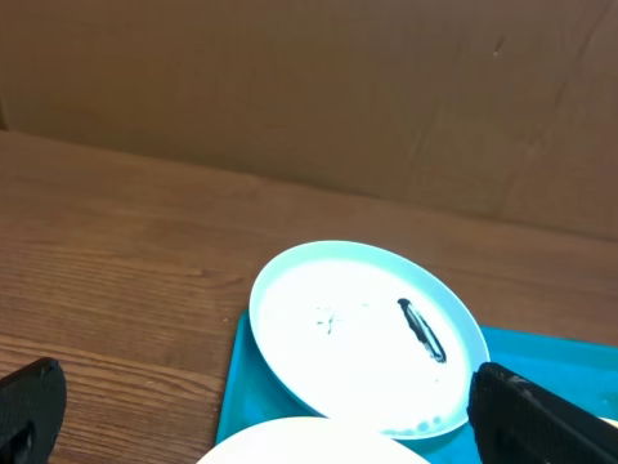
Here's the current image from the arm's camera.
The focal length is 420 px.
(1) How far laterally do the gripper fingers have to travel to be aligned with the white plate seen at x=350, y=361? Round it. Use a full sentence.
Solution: The left/right gap between the gripper fingers and the white plate seen at x=350, y=361 measures 6 centimeters to the right.
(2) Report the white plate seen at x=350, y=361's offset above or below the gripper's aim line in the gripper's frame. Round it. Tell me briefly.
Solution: It's 16 centimeters down.
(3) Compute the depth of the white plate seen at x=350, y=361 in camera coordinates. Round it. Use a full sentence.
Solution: From the lens, the white plate seen at x=350, y=361 is about 32 centimeters away.
